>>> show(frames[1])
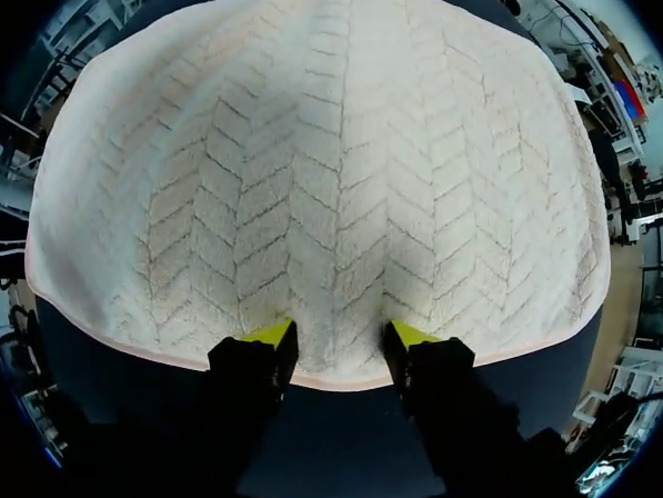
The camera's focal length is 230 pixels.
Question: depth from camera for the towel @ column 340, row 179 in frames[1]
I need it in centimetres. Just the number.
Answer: 11.2

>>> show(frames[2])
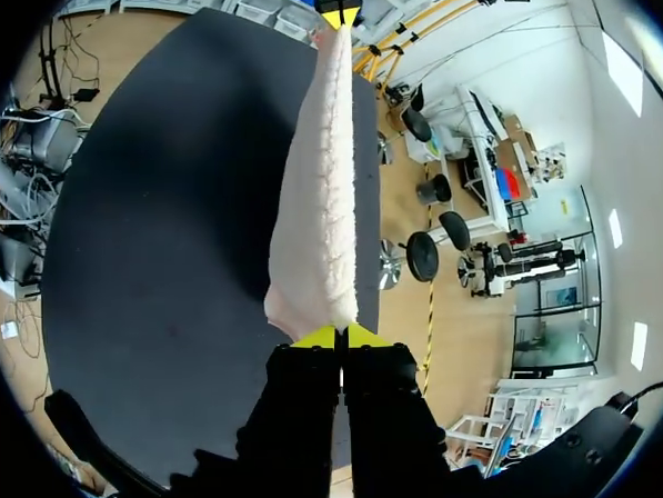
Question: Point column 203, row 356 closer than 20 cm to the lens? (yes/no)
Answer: no

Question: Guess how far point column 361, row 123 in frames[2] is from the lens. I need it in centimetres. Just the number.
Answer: 59.2

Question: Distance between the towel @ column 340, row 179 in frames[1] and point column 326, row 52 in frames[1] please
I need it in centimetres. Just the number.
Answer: 10.3

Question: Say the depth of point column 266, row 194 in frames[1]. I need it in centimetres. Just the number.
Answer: 11.2

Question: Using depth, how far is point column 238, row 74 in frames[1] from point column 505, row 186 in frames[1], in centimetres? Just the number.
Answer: 19.2

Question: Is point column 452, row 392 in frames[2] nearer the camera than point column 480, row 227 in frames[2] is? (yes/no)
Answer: no

